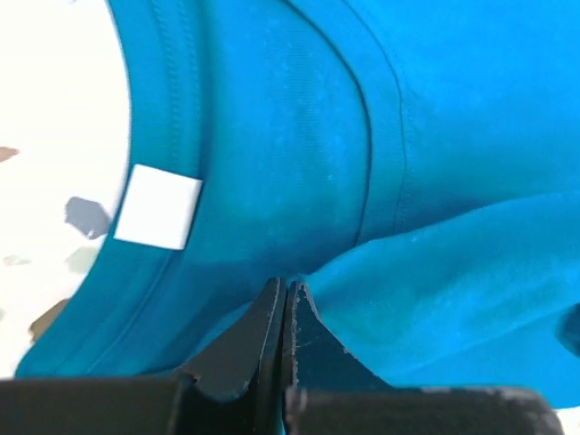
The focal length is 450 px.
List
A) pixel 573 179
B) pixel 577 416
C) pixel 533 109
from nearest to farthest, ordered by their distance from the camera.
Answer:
pixel 533 109 < pixel 573 179 < pixel 577 416

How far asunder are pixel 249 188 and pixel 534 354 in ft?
0.625

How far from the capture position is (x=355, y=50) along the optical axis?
167 millimetres

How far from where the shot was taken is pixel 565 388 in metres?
0.260

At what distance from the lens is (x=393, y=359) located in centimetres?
16.6

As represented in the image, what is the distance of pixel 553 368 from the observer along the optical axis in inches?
9.84

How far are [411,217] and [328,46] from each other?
81mm

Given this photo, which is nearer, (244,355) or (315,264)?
(244,355)

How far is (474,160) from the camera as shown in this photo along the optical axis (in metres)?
0.200

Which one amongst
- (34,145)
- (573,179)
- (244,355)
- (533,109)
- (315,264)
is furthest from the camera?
(573,179)

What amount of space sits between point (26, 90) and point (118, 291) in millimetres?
70

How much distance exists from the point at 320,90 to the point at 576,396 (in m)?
0.251

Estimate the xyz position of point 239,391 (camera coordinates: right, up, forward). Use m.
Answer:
(-0.007, -0.025, 0.064)

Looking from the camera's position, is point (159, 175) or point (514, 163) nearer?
point (159, 175)

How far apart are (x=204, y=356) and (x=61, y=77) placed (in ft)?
0.339

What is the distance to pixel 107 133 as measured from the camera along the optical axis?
147mm

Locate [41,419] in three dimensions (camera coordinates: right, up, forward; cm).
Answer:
(-1.8, -1.5, 3.3)

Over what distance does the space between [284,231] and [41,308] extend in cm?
8.8

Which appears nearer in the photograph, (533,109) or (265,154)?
(265,154)

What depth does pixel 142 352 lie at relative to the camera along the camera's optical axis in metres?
0.167

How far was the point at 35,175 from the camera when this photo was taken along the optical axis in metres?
0.143

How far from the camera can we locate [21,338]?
0.500ft

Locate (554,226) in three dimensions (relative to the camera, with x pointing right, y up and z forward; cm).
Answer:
(10.0, -0.3, 16.2)
